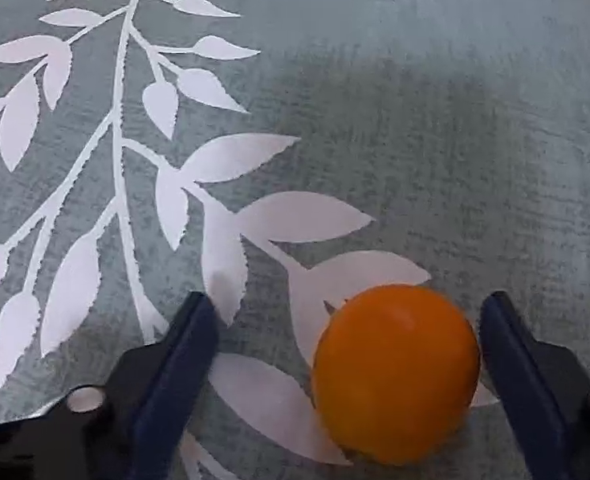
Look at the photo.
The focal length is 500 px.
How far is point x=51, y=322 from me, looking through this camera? Around 12.2 centimetres
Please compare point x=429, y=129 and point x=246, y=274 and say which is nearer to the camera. Point x=246, y=274
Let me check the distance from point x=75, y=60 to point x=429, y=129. Around 13.9 centimetres
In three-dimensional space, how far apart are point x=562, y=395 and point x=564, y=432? Around 0.9 centimetres
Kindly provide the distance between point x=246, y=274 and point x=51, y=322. Around 5.6 centimetres
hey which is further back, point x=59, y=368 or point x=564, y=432 Point x=59, y=368
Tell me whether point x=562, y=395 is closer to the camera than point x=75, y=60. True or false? True
